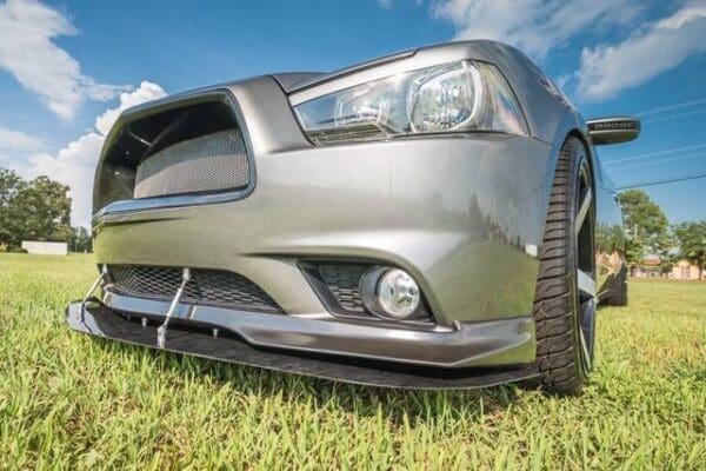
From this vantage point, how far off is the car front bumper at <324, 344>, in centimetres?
179.0 centimetres
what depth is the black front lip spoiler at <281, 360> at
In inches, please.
73.3 inches
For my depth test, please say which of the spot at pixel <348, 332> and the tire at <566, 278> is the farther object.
the tire at <566, 278>
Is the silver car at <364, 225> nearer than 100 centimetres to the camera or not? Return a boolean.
false
